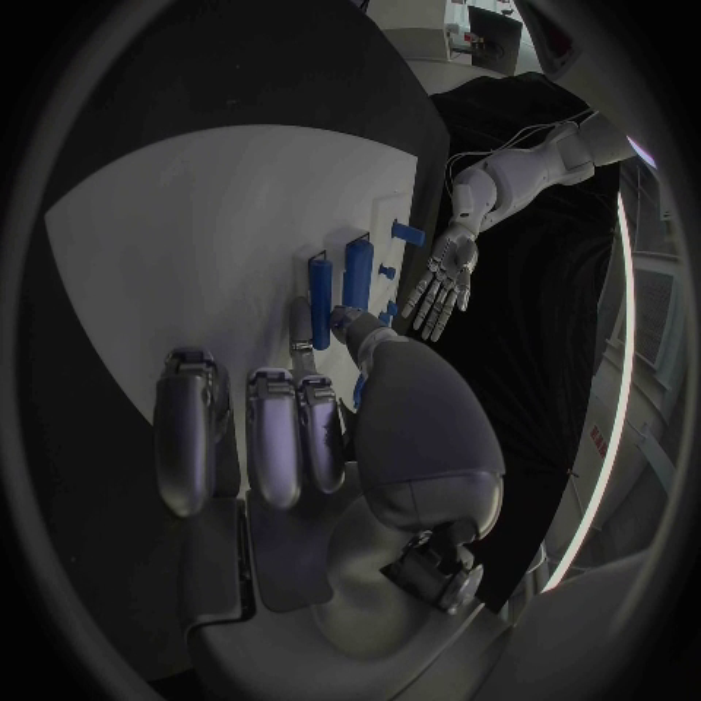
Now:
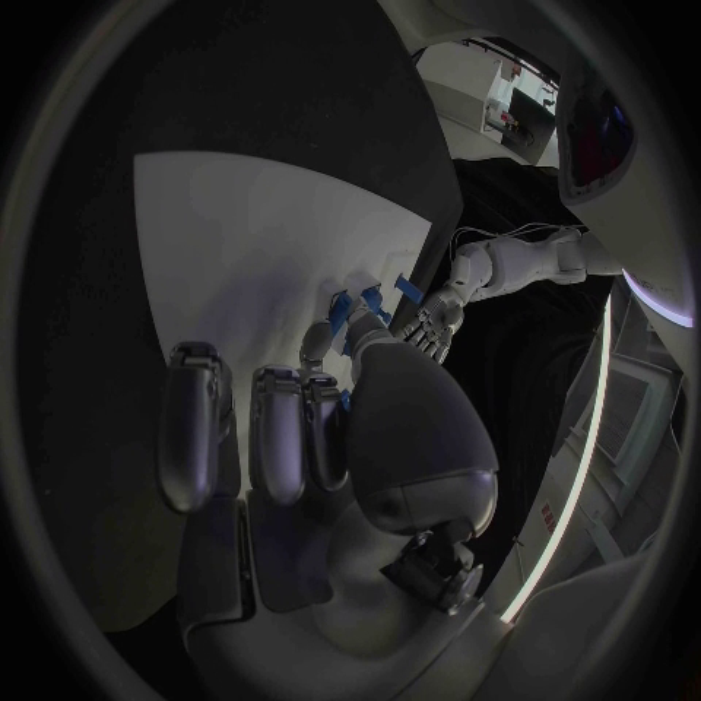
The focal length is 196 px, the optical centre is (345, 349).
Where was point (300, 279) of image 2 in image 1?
[263, 255]
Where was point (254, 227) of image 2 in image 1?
[184, 215]
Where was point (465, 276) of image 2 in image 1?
[468, 206]
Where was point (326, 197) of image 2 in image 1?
[267, 151]
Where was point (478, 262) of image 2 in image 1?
[479, 185]
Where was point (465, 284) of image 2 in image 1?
[470, 214]
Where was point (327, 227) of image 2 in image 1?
[281, 184]
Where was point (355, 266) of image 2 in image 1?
[334, 221]
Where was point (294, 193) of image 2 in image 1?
[222, 160]
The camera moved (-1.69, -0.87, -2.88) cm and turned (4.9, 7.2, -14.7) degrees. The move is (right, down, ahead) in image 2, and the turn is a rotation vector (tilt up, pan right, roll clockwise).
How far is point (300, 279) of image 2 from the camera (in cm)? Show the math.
Match in image 1: (263, 255)
Lens distortion: too large to triangulate
Depth ≈ 12.9 cm
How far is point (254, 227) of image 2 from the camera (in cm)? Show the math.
Match in image 1: (184, 215)
Lens distortion: too large to triangulate
Depth ≈ 8.3 cm
